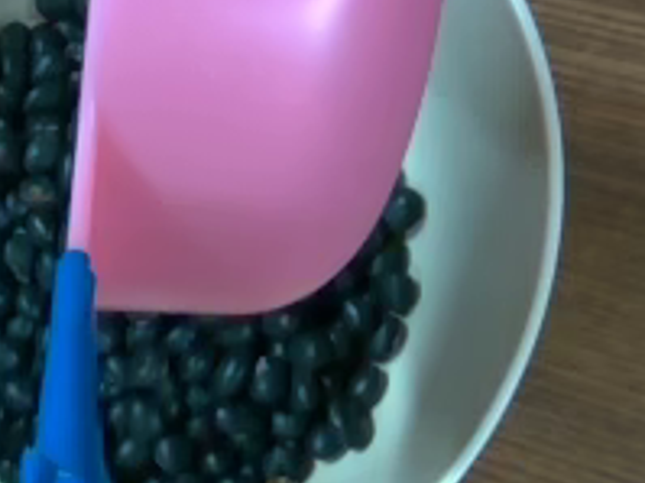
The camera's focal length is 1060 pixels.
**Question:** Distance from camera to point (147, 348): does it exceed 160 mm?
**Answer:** Yes.

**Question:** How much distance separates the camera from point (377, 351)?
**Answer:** Approx. 233 mm.

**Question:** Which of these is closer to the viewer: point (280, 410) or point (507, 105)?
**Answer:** Point (507, 105).

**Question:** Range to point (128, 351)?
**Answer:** Approx. 226 mm.

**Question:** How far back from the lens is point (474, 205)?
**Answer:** Approx. 219 mm.

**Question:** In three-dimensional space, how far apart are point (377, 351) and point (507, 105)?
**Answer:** Approx. 61 mm.

